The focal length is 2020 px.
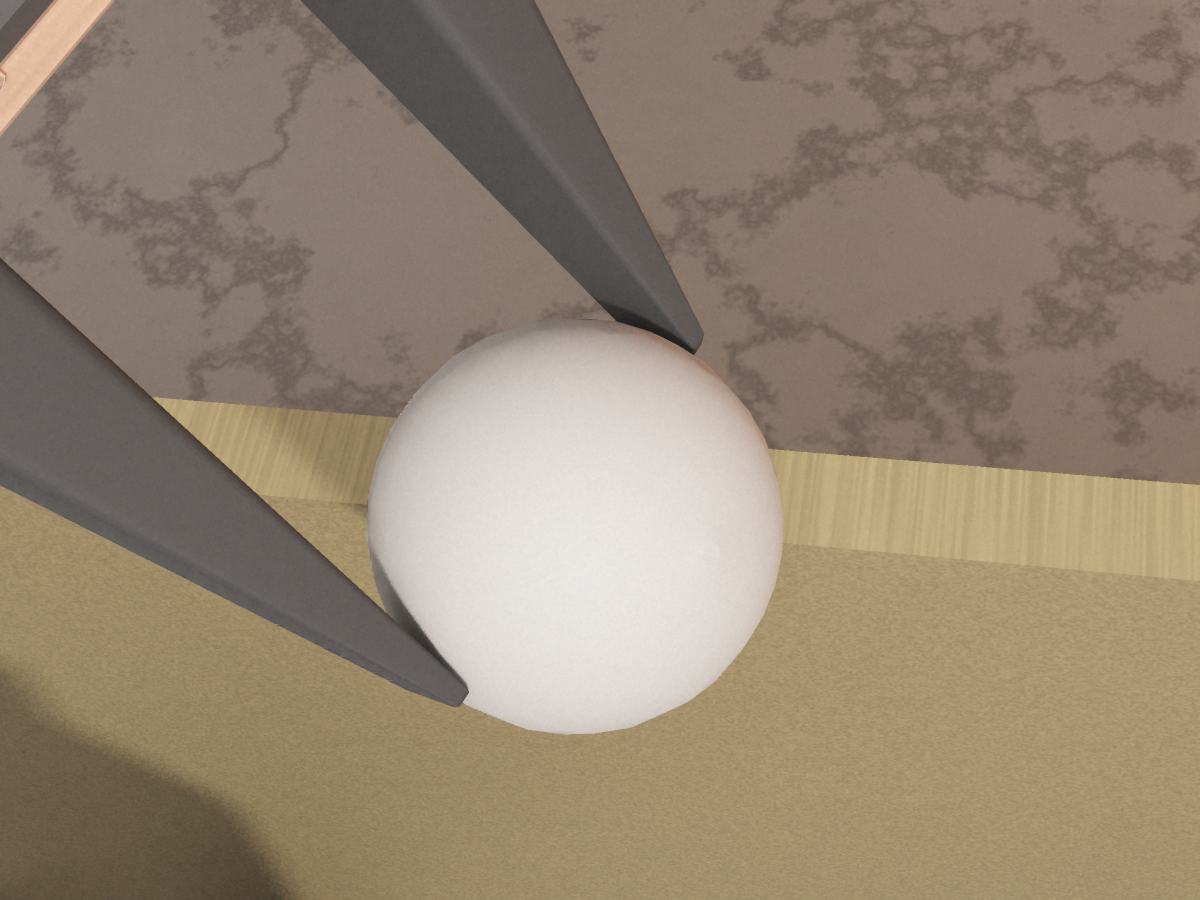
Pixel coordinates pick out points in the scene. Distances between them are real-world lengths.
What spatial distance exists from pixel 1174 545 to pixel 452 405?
0.451 feet

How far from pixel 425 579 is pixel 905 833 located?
20.5 cm

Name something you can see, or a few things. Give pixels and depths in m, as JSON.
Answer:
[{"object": "ball", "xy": [576, 524], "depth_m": 0.292}]

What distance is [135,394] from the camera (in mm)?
260

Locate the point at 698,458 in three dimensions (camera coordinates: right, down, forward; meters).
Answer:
(0.015, 0.001, 0.300)

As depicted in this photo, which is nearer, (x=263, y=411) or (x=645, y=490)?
(x=645, y=490)

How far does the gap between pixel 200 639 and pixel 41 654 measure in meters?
0.046

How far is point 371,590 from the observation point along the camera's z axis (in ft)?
1.345

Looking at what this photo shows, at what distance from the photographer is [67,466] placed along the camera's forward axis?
255 millimetres

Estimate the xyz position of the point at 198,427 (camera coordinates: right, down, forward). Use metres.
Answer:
(-0.078, -0.004, 0.394)

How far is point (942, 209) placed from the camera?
5.422 feet

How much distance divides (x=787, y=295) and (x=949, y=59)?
0.947 feet

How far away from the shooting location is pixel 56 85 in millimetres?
1832

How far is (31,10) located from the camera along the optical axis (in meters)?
0.250

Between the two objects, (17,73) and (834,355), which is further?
(834,355)

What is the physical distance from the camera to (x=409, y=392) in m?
1.603

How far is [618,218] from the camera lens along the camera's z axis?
31.2 centimetres

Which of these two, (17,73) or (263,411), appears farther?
(263,411)
